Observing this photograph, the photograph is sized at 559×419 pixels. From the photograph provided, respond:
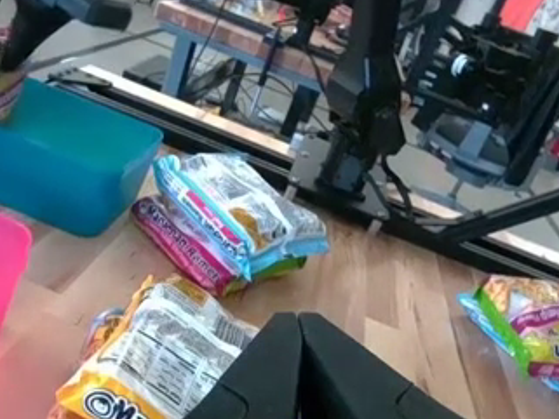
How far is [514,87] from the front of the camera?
6.082 feet

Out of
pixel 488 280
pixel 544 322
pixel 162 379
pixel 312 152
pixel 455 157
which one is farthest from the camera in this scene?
pixel 455 157

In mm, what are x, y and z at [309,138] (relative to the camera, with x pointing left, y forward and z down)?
(-40, 792, -97)

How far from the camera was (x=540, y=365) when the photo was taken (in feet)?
1.489

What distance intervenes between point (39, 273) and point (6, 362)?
91mm

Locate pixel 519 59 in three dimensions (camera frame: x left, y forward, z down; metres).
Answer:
(-0.718, 1.752, -0.446)

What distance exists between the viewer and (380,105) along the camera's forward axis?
62.1cm

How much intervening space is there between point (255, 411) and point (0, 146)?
1.294 feet

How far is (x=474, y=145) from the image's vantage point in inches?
119.39

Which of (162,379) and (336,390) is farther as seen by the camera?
(162,379)

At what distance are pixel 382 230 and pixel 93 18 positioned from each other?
417 millimetres

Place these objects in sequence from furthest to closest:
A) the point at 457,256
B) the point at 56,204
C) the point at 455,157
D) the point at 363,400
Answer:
the point at 455,157, the point at 457,256, the point at 56,204, the point at 363,400

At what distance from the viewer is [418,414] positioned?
2.62 inches

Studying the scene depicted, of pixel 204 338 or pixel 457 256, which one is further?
pixel 457 256

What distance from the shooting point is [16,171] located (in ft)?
1.332

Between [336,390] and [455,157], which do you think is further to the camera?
[455,157]

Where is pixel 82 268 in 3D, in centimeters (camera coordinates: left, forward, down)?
(14.7, 41.3, 4.4)

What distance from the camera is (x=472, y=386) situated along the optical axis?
1.510 feet

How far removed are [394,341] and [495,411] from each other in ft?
0.307

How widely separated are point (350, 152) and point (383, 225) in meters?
0.097

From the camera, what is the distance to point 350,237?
63.8 centimetres

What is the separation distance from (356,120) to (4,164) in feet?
1.198

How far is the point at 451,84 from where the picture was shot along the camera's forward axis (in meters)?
1.936
